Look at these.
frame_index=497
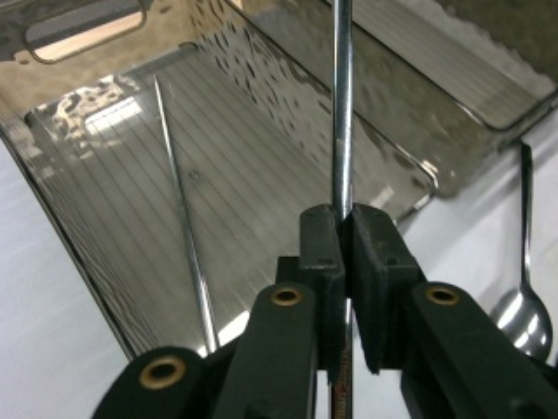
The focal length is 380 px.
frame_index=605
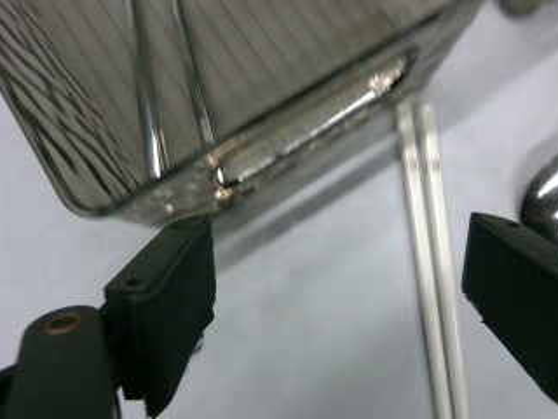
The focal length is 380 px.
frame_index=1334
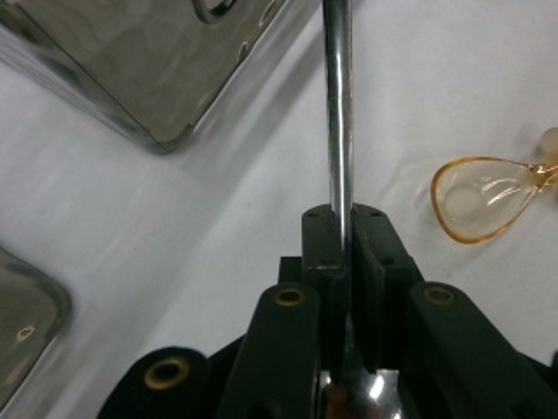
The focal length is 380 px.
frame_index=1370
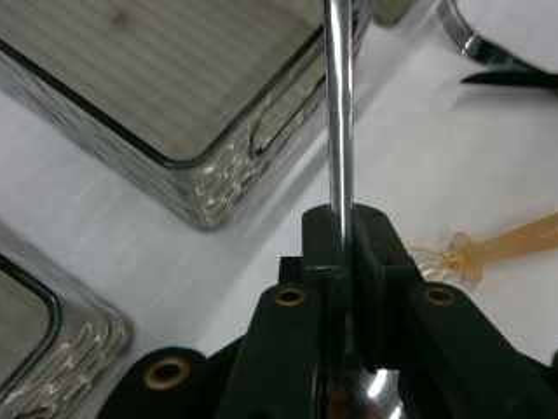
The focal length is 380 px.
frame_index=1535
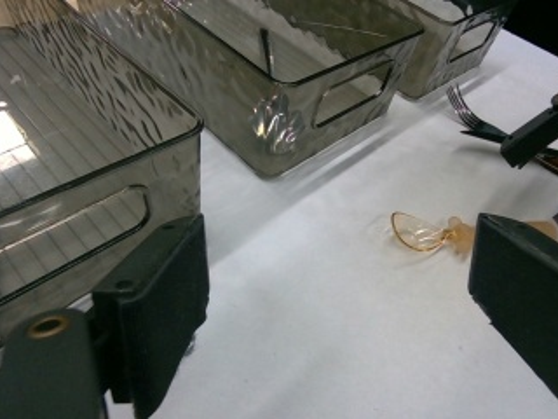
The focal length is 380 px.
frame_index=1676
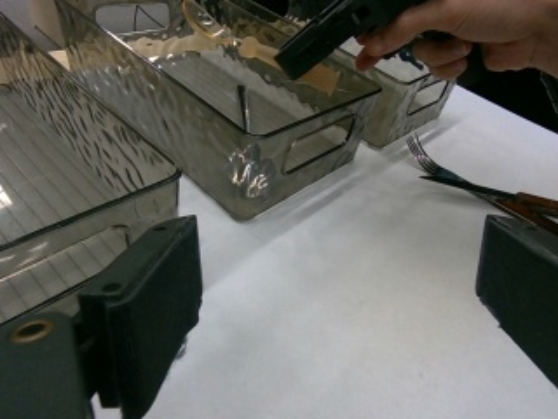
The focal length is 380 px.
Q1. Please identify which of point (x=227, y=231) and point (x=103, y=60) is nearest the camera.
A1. Point (x=227, y=231)

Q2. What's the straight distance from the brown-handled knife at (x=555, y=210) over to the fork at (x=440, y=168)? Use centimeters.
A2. Approximately 11.6 centimeters

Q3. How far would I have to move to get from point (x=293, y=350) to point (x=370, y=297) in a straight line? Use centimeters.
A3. Approximately 6.7 centimeters

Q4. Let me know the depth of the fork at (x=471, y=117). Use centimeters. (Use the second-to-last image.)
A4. Approximately 34.3 centimeters

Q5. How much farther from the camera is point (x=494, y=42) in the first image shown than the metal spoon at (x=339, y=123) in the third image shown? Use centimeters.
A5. 21.9 centimeters

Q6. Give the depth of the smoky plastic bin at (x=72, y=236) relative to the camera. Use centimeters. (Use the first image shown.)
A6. Approximately 17.3 centimeters

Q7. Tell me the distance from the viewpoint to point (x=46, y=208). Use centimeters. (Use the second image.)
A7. Approximately 18.7 centimeters

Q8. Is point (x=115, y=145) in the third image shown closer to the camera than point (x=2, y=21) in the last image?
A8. Yes

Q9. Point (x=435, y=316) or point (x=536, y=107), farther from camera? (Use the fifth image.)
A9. Point (x=536, y=107)

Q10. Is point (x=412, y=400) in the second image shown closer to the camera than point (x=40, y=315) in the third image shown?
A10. No

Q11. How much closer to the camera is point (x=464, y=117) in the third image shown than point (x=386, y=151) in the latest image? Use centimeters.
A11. 26.1 centimeters

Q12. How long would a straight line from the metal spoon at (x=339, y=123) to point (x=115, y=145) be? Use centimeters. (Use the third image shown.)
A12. Approximately 8.2 centimeters

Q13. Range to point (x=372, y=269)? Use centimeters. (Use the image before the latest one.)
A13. Approximately 22.6 centimeters

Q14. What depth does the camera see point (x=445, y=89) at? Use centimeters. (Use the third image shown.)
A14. Approximately 13.2 centimeters

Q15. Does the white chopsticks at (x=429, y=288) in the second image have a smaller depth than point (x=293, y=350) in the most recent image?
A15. Yes

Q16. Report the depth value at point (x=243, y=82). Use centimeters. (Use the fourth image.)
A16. Approximately 22.4 centimeters

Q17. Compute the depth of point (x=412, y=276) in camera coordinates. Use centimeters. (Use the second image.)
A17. Approximately 17.0 centimeters

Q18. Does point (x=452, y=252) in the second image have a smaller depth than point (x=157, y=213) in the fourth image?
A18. Yes

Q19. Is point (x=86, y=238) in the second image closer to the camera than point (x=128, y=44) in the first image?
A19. Yes

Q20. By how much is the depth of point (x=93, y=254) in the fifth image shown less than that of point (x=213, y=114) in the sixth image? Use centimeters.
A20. 7.0 centimeters

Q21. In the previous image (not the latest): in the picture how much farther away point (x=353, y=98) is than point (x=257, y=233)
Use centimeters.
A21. Approximately 10.3 centimeters

